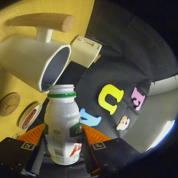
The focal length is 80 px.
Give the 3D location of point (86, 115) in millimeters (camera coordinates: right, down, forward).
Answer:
(-15, 303, 793)

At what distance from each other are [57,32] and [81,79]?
2.042 feet

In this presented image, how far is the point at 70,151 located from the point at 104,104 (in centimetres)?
81.3

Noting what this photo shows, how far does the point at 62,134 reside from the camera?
3.25 inches

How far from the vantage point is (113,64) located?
961 mm

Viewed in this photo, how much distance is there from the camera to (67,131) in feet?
0.281

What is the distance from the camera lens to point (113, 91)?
0.925 meters

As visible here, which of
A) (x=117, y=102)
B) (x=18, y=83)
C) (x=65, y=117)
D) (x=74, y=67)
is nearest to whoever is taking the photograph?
(x=65, y=117)

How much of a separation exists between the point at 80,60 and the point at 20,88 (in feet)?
1.472

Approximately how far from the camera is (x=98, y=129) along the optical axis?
2.737ft

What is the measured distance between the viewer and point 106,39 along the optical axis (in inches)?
33.82

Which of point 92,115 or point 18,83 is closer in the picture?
point 18,83

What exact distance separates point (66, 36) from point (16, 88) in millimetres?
313

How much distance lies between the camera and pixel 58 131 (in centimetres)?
8.2

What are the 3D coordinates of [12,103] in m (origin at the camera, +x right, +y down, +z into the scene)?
(-0.193, 0.042, 0.136)

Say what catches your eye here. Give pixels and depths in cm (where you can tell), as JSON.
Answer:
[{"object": "small white dish", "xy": [30, 116]}, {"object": "small white bottle", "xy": [62, 123], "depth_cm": 8.5}, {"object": "round cork coaster", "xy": [8, 104]}, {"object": "wooden handle", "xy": [43, 21]}, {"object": "white cup", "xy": [28, 60], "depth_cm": 4.7}]

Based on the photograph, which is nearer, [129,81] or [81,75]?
[81,75]

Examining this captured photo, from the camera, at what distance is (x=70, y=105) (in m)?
0.098
